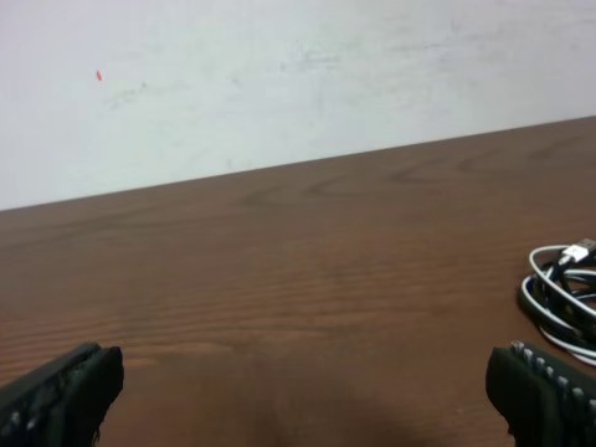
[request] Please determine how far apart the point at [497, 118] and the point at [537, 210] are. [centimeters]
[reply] 24.6 centimeters
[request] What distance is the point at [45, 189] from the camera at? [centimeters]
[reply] 61.2 centimeters
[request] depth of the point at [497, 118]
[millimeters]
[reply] 614 millimeters
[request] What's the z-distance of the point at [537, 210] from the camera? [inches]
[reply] 16.7 inches
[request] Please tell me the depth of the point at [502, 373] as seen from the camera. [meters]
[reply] 0.096 meters
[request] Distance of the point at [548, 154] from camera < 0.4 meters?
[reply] no
